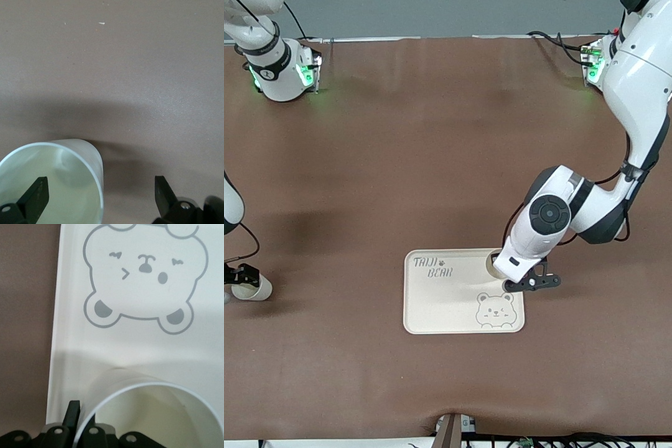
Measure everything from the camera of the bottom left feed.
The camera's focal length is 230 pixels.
Estimate the camera's range to the white cup seen at (158, 428).

186 mm.

Does the spot at (108, 303) lie beyond 400 mm of the camera?

No.

From this vantage point, how far off is the spot at (27, 334)?

187 mm.

What's the distance from my viewpoint to the spot at (157, 346)?

199 mm.

